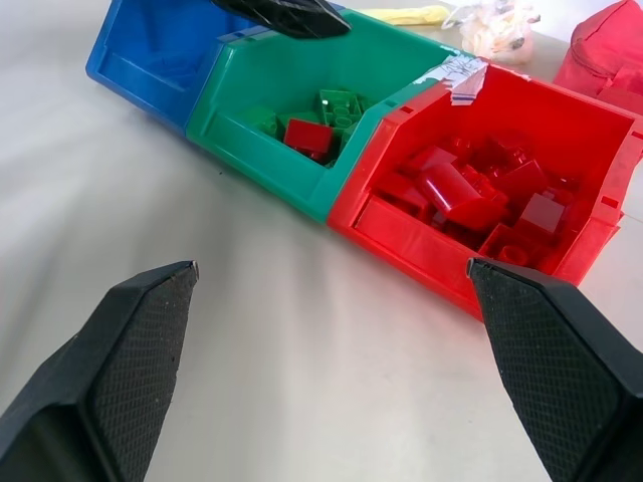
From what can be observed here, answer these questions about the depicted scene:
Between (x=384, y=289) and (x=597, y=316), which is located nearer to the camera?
(x=597, y=316)

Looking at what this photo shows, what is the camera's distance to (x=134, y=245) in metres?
0.235

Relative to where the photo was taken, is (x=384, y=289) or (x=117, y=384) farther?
(x=384, y=289)

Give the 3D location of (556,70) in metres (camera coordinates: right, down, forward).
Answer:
(0.301, -0.212, 0.491)

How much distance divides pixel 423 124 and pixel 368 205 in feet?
0.217

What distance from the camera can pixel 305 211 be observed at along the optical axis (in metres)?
0.234

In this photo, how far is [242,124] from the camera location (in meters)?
0.249

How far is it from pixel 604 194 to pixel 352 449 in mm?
167

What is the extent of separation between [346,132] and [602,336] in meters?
0.229

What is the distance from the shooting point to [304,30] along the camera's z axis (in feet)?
0.731

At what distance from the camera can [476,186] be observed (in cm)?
22.4

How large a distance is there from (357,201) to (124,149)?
193 mm

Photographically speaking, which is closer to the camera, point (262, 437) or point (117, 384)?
point (117, 384)

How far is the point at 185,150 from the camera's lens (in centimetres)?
30.3

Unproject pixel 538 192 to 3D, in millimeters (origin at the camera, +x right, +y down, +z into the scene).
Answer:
(138, -30, 244)

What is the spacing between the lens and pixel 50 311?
19.9 cm

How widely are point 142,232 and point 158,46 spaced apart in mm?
187

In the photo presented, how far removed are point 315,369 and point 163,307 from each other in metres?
0.123

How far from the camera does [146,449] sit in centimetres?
7.1

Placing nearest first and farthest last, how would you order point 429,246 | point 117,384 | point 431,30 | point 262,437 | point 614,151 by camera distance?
1. point 117,384
2. point 262,437
3. point 429,246
4. point 614,151
5. point 431,30

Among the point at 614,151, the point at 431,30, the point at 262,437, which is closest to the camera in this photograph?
the point at 262,437

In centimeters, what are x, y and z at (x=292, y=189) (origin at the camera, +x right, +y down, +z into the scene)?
(-1.3, -3.0, 23.7)

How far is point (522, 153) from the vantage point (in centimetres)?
25.8
